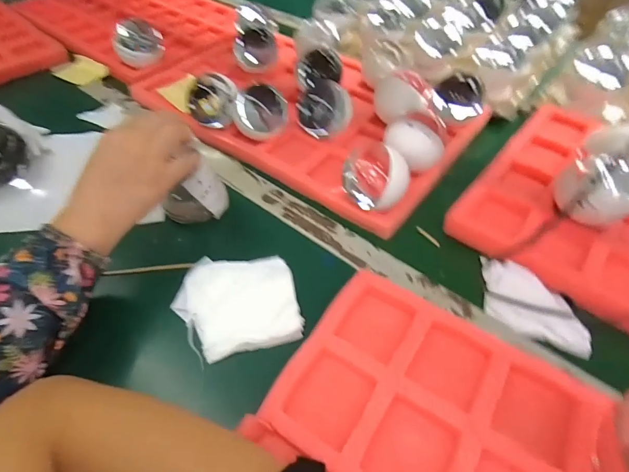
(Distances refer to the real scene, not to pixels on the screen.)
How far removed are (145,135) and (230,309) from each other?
0.18 m

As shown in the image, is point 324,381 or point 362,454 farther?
point 324,381

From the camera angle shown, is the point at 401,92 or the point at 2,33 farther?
the point at 2,33

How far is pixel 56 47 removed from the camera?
71.4 centimetres

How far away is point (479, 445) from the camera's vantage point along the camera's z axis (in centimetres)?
29.4

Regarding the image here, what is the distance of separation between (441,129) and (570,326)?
26.8 cm

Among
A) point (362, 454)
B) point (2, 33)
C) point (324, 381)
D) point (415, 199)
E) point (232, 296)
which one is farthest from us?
point (2, 33)

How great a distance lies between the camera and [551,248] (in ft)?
1.42

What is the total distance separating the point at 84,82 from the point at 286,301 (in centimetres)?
56.5

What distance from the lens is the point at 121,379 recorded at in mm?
405

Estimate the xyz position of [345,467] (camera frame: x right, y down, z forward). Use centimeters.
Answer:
(2.1, 16.6, 27.9)

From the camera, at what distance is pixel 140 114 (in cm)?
33.0

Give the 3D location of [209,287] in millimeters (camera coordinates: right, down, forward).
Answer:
(-107, 52, 384)

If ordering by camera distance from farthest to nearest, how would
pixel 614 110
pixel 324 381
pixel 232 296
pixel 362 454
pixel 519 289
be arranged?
pixel 614 110 → pixel 519 289 → pixel 232 296 → pixel 324 381 → pixel 362 454

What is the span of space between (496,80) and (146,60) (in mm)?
600

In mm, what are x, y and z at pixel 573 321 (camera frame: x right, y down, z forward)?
(256, 85, 400)

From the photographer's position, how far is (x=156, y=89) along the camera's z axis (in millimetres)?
618

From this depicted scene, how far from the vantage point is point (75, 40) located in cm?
72.9

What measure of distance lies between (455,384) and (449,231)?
197 millimetres

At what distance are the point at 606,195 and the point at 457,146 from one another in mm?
195

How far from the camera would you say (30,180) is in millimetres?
489

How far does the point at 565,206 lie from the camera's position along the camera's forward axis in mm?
471

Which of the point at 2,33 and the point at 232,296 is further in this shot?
the point at 2,33
